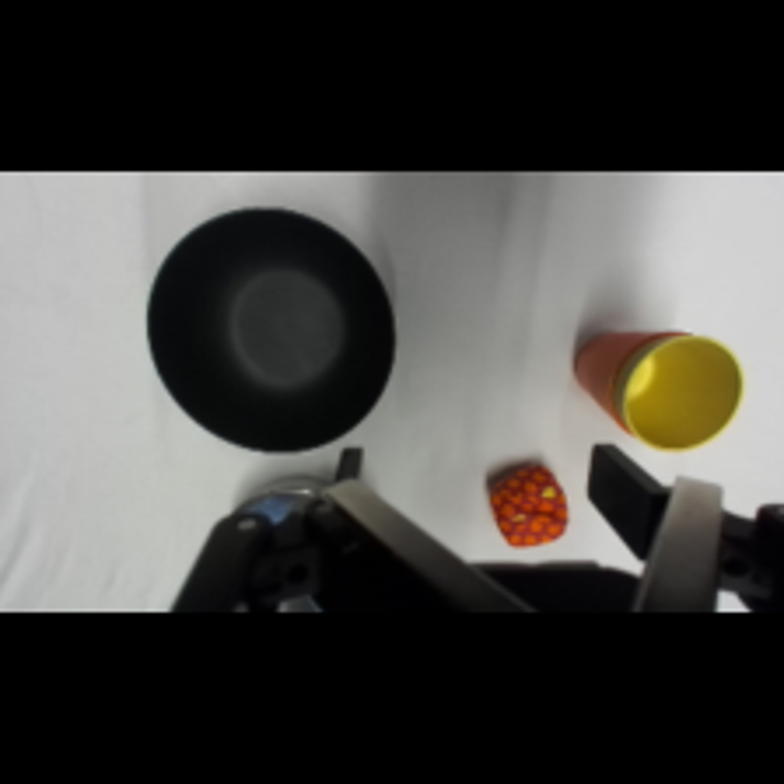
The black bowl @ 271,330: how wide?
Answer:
6.8 in.
